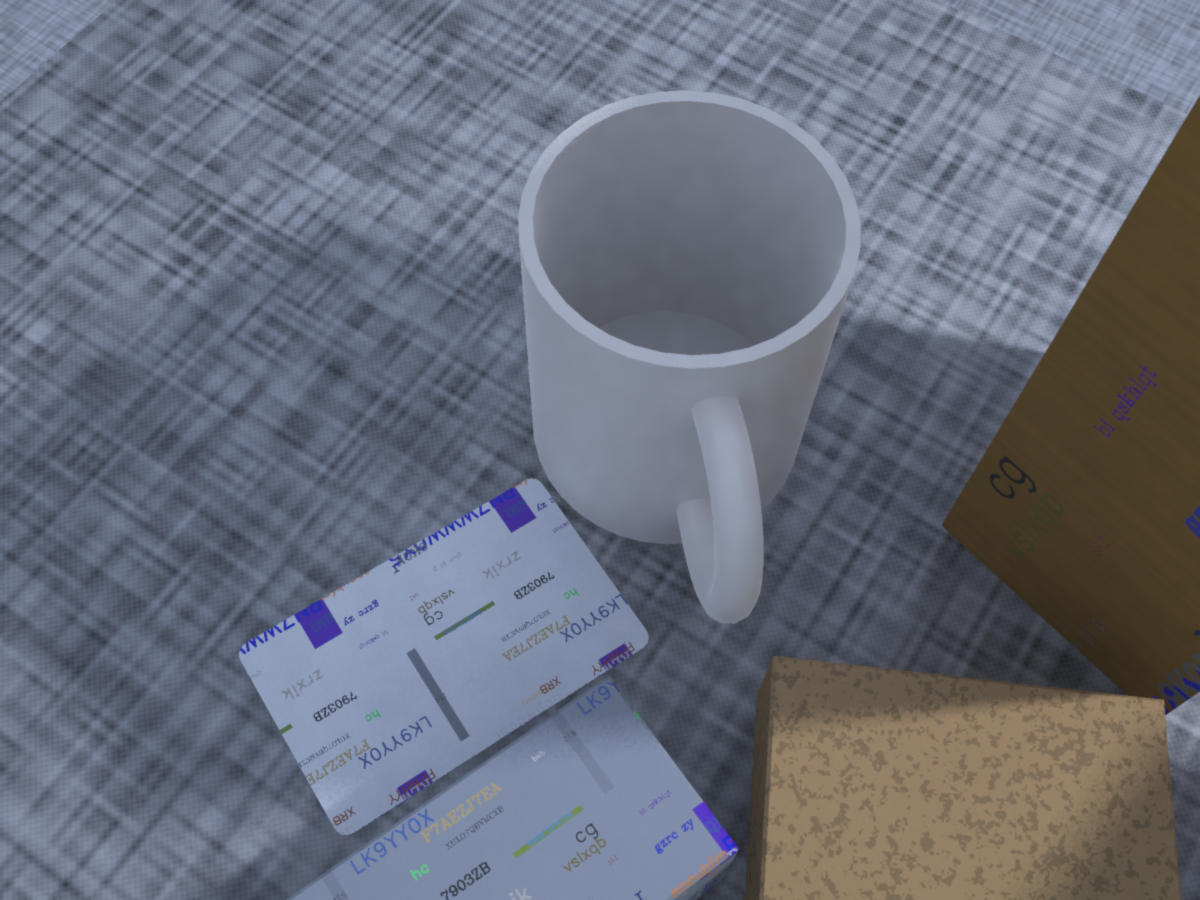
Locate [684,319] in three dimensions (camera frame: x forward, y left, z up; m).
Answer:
(0.356, -0.023, 0.036)

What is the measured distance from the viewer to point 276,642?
316 mm

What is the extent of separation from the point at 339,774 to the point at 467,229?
15.8 centimetres

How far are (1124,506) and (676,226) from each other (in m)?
0.124

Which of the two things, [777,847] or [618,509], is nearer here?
[777,847]

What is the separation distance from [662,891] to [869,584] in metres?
0.105

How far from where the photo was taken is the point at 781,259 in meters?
0.314

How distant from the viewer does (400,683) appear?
311mm

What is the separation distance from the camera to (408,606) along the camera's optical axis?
0.320 m

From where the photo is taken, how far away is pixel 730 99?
284 millimetres

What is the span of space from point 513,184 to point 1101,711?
0.704ft

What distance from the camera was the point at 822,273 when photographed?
0.963 ft

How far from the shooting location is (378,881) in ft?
0.833

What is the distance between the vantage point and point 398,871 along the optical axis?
10.03 inches

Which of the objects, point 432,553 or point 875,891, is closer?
point 875,891

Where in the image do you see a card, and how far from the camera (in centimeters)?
(440, 653), 31.5 centimeters

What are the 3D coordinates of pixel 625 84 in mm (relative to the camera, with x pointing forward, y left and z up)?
(399, -8, 112)

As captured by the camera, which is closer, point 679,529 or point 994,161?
point 679,529
